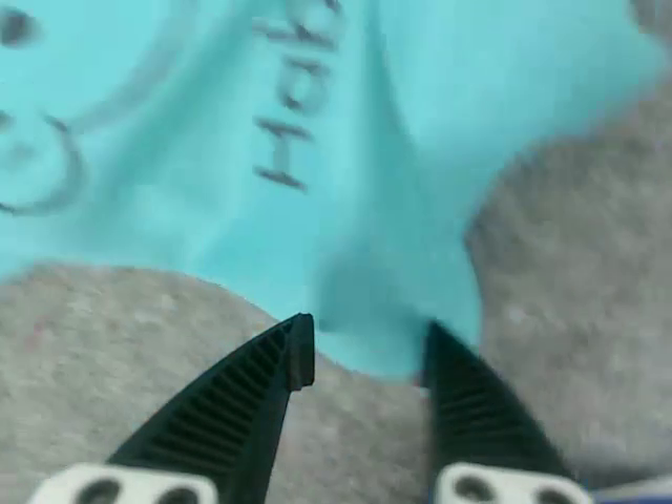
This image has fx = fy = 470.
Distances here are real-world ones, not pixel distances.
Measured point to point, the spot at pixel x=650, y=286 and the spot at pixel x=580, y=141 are 0.06 meters apart.
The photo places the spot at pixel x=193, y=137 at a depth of 0.14 meters.
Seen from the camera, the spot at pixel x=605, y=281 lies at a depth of 0.16 meters.
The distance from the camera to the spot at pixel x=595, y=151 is 0.14 meters.
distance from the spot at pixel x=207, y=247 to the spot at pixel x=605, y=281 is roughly 0.13 meters
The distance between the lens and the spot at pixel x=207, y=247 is 0.15 meters.
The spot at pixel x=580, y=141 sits 0.14 meters from the camera.
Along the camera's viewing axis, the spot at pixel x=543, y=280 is 0.16 meters out.
